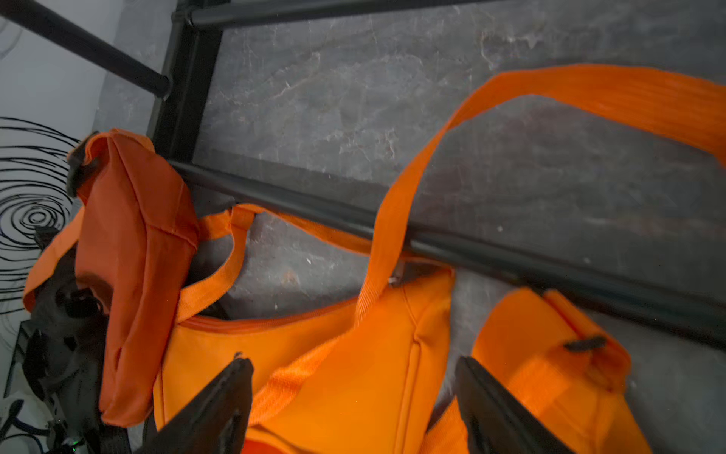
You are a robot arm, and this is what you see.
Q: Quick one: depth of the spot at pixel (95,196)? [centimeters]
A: That's 22 cm.
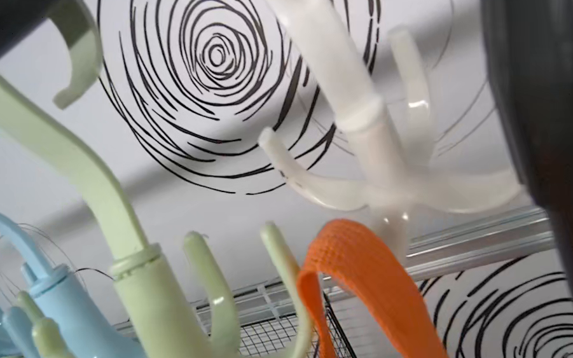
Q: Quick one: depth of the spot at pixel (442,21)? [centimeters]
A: That's 37 cm.
